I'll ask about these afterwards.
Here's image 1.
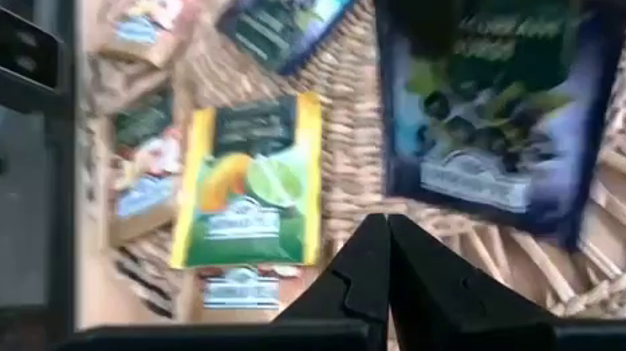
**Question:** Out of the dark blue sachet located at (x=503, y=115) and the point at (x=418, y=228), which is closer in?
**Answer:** The point at (x=418, y=228).

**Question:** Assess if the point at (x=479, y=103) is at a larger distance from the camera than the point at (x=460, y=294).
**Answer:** Yes.

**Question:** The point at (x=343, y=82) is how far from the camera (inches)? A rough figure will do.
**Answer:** 8 in.

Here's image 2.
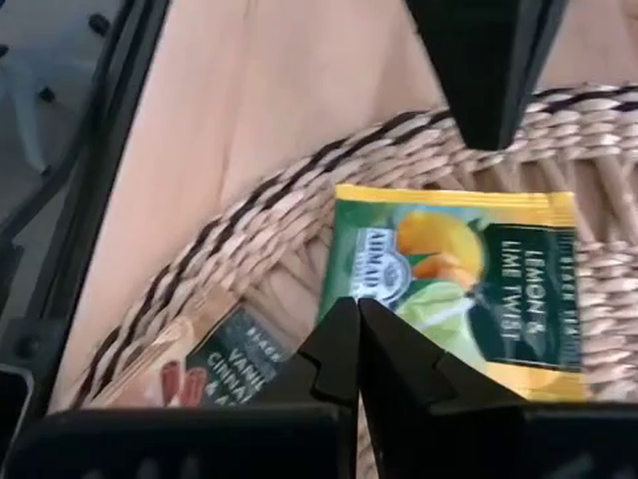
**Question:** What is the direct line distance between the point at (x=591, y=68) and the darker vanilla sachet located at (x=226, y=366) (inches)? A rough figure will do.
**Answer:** 6 in.

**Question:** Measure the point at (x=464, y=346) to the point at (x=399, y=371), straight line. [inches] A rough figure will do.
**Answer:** 2 in.

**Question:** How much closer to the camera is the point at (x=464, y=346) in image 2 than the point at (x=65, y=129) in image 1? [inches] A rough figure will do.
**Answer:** 6 in.

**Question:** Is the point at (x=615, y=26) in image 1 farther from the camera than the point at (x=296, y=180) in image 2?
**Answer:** No.

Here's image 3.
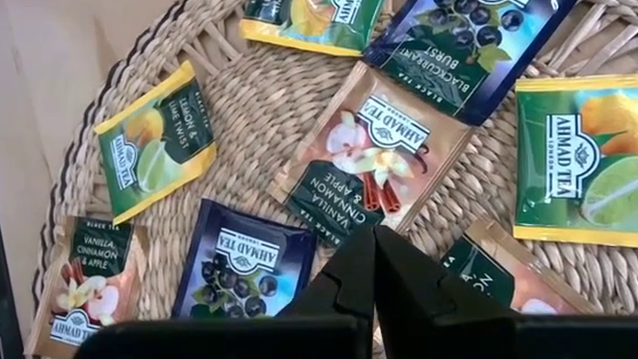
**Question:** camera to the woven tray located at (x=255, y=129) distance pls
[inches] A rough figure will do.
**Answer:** 7 in.

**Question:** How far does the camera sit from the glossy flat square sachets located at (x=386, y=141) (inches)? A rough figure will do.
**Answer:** 6 in.

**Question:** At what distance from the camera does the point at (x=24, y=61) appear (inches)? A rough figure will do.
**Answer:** 11 in.

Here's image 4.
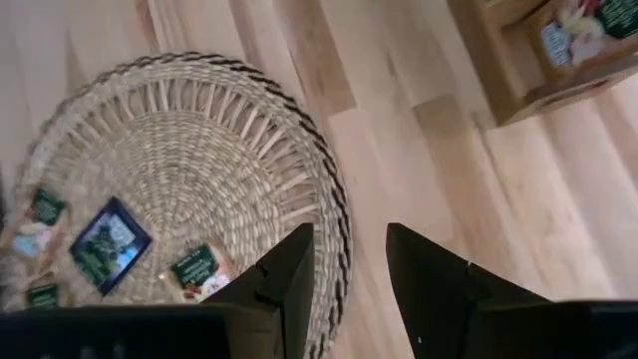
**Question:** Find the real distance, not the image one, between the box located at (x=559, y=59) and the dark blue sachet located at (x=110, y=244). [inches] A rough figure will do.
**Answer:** 17 in.

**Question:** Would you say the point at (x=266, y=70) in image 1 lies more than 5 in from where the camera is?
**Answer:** Yes.

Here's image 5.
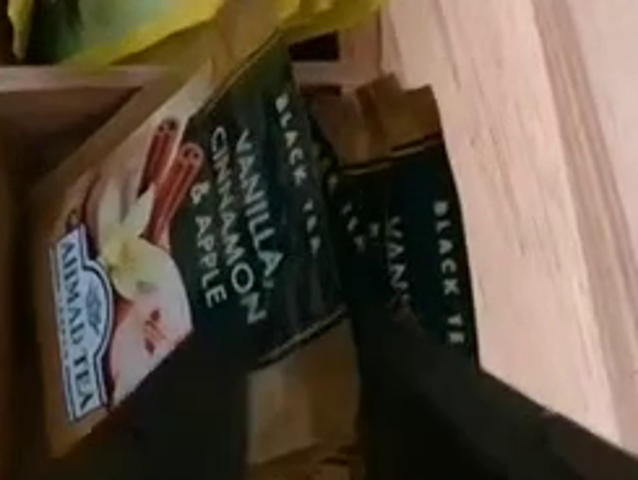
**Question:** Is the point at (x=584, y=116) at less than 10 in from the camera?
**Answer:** Yes.

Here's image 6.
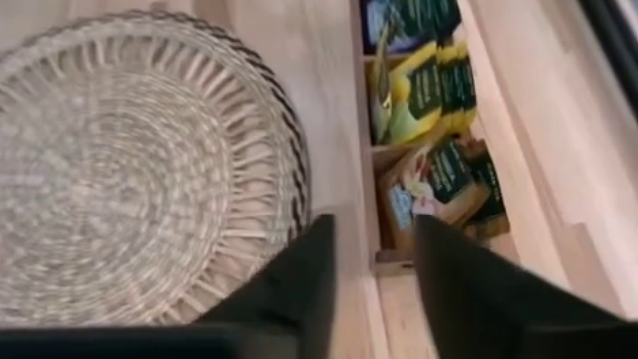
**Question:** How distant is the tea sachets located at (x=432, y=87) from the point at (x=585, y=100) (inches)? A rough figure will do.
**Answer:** 6 in.

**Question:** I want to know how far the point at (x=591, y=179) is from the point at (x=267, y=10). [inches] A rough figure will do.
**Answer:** 13 in.

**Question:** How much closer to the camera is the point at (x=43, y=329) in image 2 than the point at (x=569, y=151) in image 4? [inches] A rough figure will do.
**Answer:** 4 in.

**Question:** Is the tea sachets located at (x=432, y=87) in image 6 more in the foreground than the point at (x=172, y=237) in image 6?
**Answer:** Yes.

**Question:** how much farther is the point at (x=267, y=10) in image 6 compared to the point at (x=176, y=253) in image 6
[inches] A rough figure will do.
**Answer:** 3 in.

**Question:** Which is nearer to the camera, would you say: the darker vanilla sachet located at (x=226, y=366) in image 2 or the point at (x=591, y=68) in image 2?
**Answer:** The darker vanilla sachet located at (x=226, y=366) in image 2.

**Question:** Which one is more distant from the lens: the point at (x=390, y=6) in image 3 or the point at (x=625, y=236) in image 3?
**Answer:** The point at (x=390, y=6) in image 3.

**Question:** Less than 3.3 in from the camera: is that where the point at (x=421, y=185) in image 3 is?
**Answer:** No.

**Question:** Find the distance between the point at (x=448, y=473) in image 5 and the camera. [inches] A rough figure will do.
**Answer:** 3 in.

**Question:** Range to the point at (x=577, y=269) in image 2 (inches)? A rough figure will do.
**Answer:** 5 in.

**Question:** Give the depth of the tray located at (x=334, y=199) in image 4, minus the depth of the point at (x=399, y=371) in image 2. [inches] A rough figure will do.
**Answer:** 8 in.

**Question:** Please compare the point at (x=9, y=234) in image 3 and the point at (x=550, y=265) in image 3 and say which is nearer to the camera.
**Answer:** The point at (x=550, y=265) in image 3.

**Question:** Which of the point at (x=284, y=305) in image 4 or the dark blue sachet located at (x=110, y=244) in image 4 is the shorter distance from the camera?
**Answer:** The point at (x=284, y=305) in image 4.

